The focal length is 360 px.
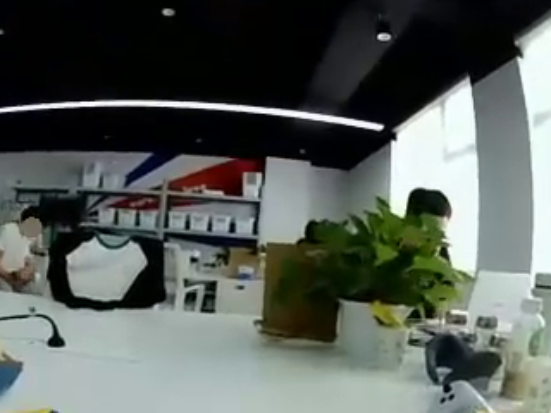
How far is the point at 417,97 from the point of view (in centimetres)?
359.5

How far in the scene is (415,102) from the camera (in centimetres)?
368.6

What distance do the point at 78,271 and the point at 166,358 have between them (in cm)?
78.3

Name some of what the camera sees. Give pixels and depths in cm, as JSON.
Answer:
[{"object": "potted plant", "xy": [371, 272], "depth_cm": 73.0}]

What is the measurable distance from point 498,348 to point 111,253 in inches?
50.77

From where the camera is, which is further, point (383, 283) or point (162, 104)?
point (162, 104)

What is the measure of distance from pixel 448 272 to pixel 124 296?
1054 millimetres

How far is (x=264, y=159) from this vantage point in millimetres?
5748

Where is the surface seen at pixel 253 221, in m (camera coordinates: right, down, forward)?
(-0.319, 0.215, 5.385)

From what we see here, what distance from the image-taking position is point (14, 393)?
1.136 ft

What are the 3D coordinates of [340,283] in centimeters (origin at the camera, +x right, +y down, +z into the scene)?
(14.4, 16.8, 78.4)

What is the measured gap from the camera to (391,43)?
9.082ft

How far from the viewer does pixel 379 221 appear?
2.556 feet

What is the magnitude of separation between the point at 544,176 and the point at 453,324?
6.360 ft

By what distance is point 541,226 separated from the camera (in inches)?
75.97

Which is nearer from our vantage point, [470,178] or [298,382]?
[298,382]

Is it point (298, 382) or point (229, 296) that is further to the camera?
point (229, 296)

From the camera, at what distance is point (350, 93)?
12.532 ft
